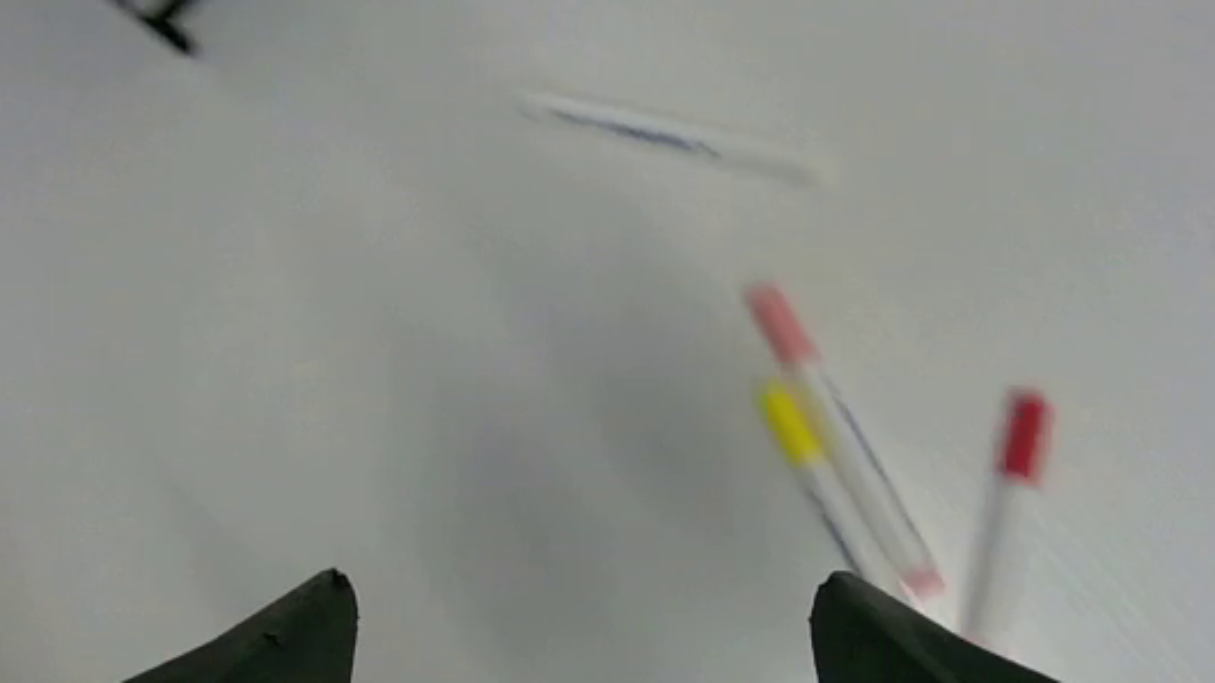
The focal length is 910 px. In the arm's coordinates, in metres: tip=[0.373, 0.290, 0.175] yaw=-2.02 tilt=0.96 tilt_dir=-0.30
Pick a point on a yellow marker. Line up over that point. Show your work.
Yellow marker: at (785, 415)
Going straight down, the gripper lands at: (699, 563)
Offset right in the picture ≈ 0.032 m
Offset up in the picture ≈ 0.053 m
Picture right, in the arm's axes = (cos(yaw), sin(yaw)) = (cos(-2.02), sin(-2.02)) = (-0.434, -0.901)
Picture up, in the arm's axes = (-sin(yaw), cos(yaw)) = (0.901, -0.434)
Move = offset right × picture right + offset up × picture up = 0.032 × (-0.434, -0.901) + 0.053 × (0.901, -0.434) = (0.034, -0.052) m
Goal = tip + move = (0.373, 0.290) + (0.034, -0.052) = (0.407, 0.238) m
Length of the move = √(0.034² + (-0.052)²) = 0.062 m
Lined up before moving (within 0.02 m)? 0.062 ≥ 0.02, so no
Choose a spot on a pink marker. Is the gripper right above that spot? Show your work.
Pink marker: at (796, 351)
Going straight down, the gripper lands at: (699, 563)
Offset right in the picture ≈ 0.037 m
Offset up in the picture ≈ 0.077 m
Picture right, in the arm's axes = (cos(yaw), sin(yaw)) = (cos(-2.02), sin(-2.02)) = (-0.434, -0.901)
Picture up, in the arm's axes = (-sin(yaw), cos(yaw)) = (0.901, -0.434)
Move = offset right × picture right + offset up × picture up = 0.037 × (-0.434, -0.901) + 0.077 × (0.901, -0.434) = (0.053, -0.067) m
Goal = tip + move = (0.373, 0.290) + (0.053, -0.067) = (0.426, 0.223) m
Length of the move = √(0.053² + (-0.067)²) = 0.085 m
Lined up (within 0.02 m)? 0.085 ≥ 0.02, so no
